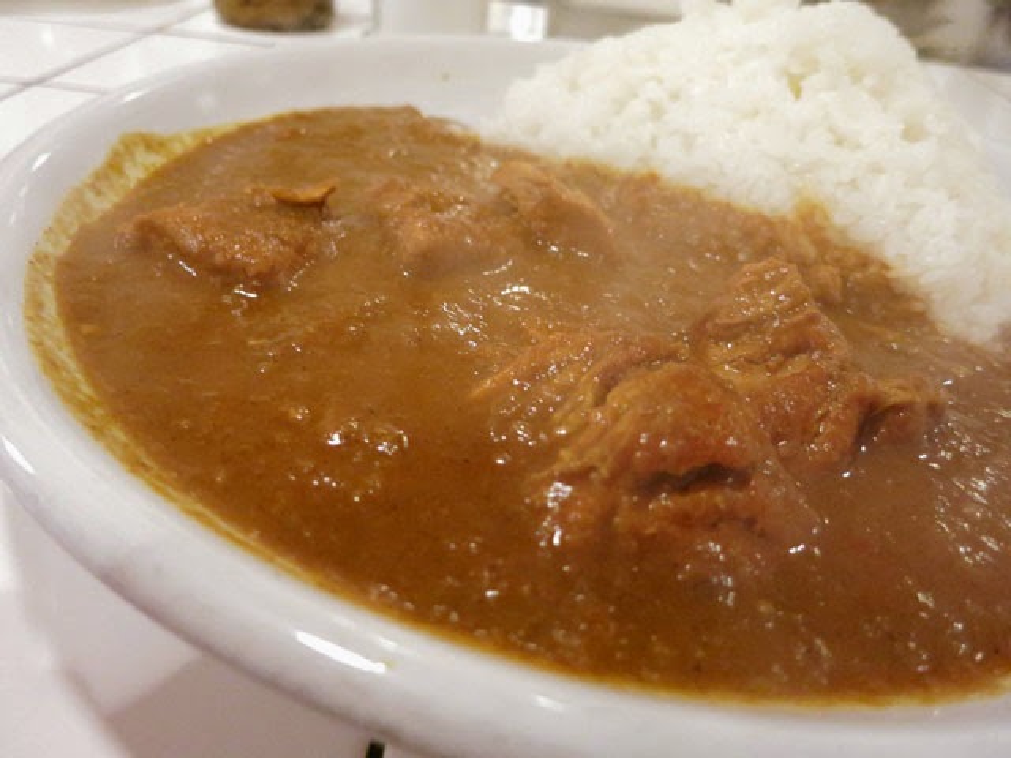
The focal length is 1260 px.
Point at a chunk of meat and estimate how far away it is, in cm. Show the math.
Pixel: (672, 468)
Edges: (552, 468), (782, 468)
Apparent size = 782 - 552 = 230 px
True size ≈ 3.8 cm
Distance from the camera = focal length * true size / apparent size = 1260 * 3.8 / 230 = 20.8 cm
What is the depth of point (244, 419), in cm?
21.9
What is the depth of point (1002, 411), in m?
0.259
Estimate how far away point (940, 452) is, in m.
0.239
